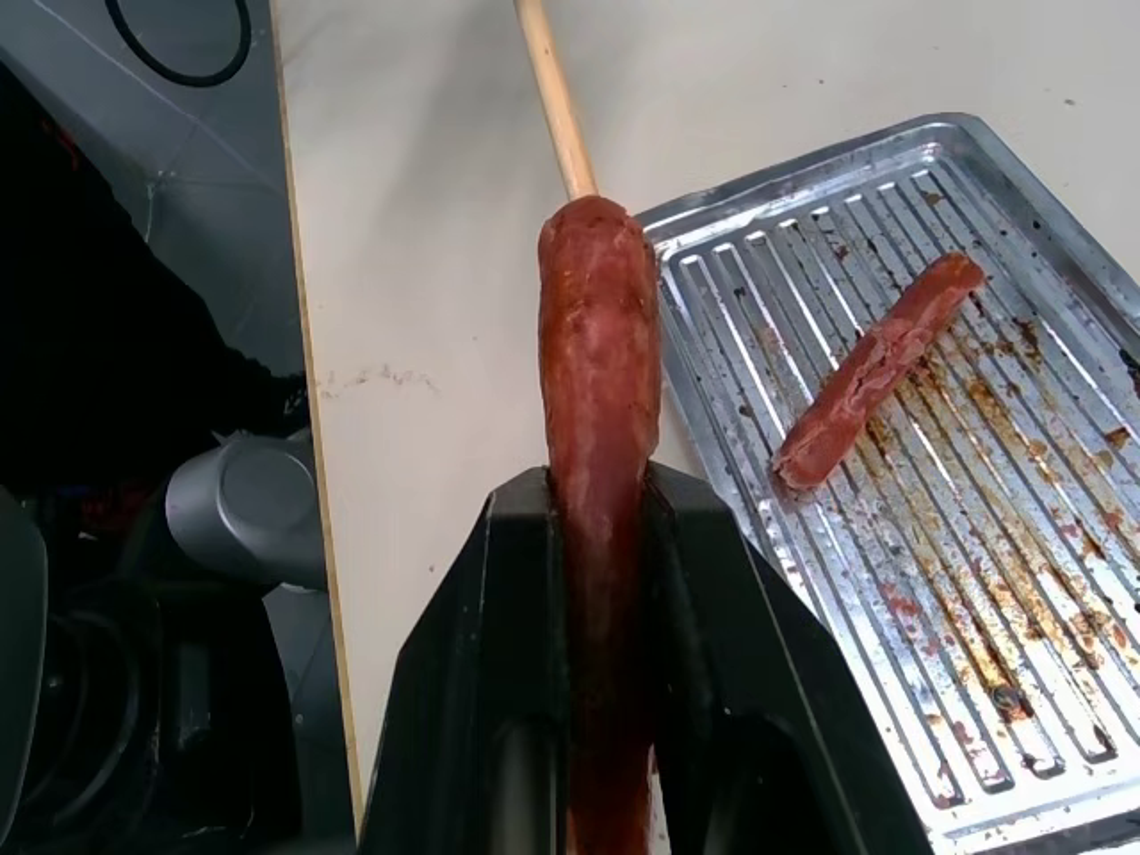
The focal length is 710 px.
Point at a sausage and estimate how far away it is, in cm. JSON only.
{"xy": [893, 346], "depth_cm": 20.3}
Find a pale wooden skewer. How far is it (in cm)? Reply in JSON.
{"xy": [572, 152], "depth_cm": 12.4}
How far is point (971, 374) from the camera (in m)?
0.210
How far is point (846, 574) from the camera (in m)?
0.195
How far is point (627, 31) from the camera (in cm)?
32.3
